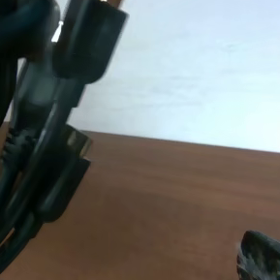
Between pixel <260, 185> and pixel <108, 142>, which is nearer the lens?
pixel <260, 185>

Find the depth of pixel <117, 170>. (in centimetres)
63.8

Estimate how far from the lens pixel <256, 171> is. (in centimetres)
57.2

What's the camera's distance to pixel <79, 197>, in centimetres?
59.5

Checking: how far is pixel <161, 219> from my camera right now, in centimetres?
52.4

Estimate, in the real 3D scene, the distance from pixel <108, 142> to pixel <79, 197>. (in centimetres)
16.4

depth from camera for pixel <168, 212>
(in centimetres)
53.3

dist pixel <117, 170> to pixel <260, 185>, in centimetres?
25.4

